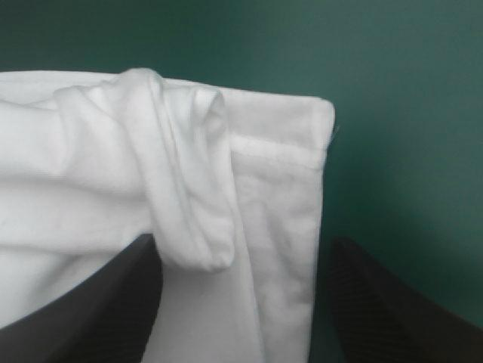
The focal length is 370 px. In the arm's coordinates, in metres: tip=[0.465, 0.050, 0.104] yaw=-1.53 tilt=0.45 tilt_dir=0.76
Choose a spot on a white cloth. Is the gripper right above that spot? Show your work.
White cloth: pixel (111, 158)
Spot straight below the gripper: (257, 250)
Offset right in the picture: about -0.043 m
Offset up in the picture: about 0.033 m
Picture right, in the arm's axes = (cos(yaw), sin(yaw)) = (cos(-1.53), sin(-1.53)) = (0.041, -0.999)
Picture up, in the arm's axes = (-sin(yaw), cos(yaw)) = (0.999, 0.041)
Move = offset right * picture right + offset up * picture up = -0.043 * (0.041, -0.999) + 0.033 * (0.999, 0.041) = (0.031, 0.044) m
New position = tip + move = (0.465, 0.050) + (0.031, 0.044) = (0.496, 0.094) m
Distance to move = sqrt(0.031^2 + 0.044^2) = 0.054 m
Lined up (within 0.02 m)? 0.054 >= 0.02, so no
